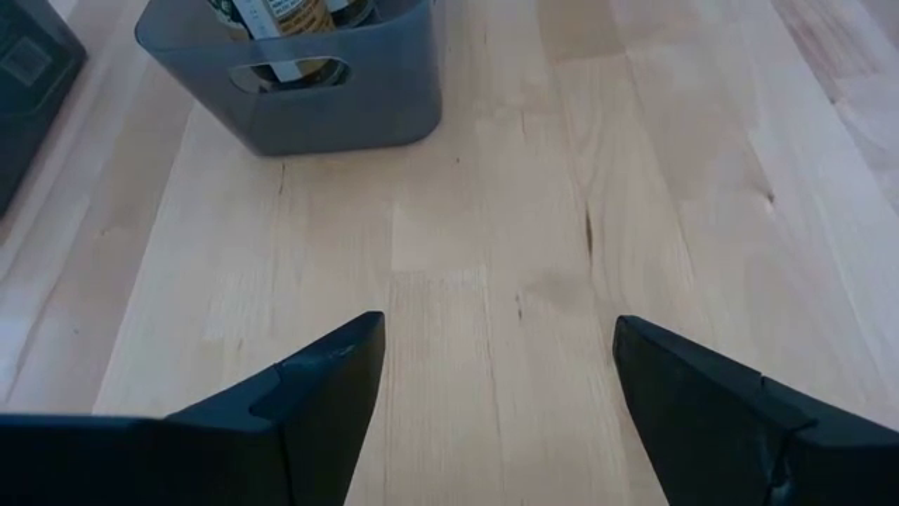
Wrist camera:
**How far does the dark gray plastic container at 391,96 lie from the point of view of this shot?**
22.0 centimeters

